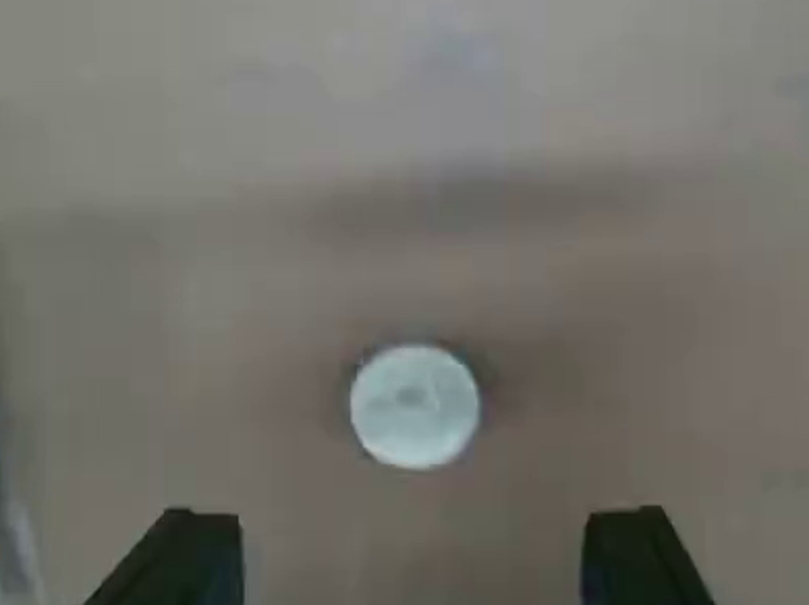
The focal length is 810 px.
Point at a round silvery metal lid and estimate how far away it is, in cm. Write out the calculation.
Pixel: (413, 400)
Edge pixels: (351, 407), (480, 407)
Size in pixels = 480 − 351 = 129 px
Real size ≈ 6.0 cm
Distance from the camera = focal length × real size / size in pixels = 810 × 6.0 / 129 = 37.7 cm
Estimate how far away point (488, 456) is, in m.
0.388
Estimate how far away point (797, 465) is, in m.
0.394
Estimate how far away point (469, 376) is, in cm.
37.7
